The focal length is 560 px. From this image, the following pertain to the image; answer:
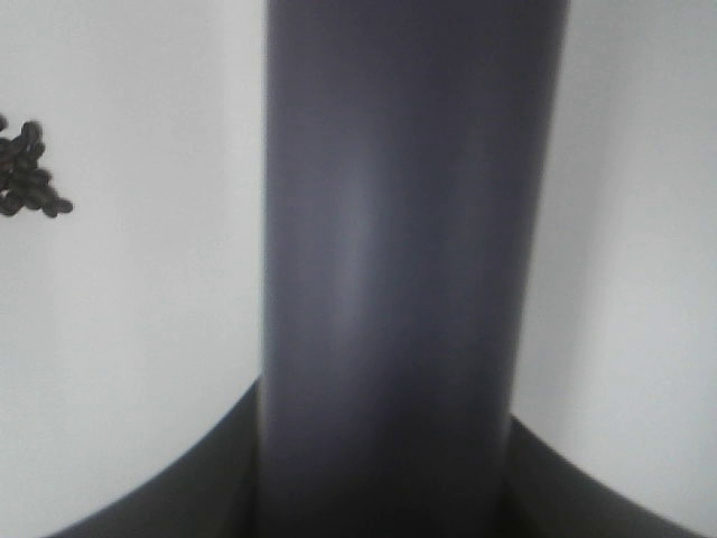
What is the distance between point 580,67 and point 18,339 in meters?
0.308

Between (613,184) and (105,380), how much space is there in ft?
0.883

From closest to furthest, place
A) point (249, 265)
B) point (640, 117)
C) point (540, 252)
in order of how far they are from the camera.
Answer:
point (640, 117) < point (540, 252) < point (249, 265)

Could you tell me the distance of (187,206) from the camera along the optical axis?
0.872ft

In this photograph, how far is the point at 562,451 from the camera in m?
0.268

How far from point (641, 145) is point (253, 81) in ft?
0.526

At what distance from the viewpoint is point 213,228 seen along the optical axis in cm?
26.7

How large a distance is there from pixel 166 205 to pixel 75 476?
0.180 meters

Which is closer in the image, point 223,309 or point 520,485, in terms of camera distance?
point 520,485

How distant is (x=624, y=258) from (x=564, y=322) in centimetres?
3.7

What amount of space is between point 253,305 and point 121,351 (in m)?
0.081

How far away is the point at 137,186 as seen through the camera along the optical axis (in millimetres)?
267

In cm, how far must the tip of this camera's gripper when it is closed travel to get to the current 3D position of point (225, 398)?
19.3

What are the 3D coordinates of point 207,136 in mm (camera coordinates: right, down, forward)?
(-68, -51, 253)

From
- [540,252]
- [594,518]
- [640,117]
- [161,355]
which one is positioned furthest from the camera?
[161,355]

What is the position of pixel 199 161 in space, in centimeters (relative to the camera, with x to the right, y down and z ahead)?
(-7.3, -4.0, 25.8)

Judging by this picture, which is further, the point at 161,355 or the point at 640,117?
the point at 161,355

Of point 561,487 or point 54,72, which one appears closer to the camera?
point 561,487

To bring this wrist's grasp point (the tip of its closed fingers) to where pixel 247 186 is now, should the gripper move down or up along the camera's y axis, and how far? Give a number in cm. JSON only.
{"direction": "up", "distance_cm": 6.0}

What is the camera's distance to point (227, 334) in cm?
28.3

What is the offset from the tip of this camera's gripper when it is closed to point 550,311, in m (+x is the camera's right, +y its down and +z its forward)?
(0.084, -0.004, 0.128)

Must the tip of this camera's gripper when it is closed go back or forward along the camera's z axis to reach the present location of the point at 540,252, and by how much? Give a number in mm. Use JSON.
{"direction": "forward", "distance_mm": 121}

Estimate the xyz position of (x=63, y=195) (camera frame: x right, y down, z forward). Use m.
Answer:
(-0.144, -0.026, 0.276)

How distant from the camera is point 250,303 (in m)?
0.275

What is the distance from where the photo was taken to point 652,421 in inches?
10.04

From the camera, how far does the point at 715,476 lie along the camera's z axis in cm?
25.8

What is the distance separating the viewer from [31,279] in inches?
11.57
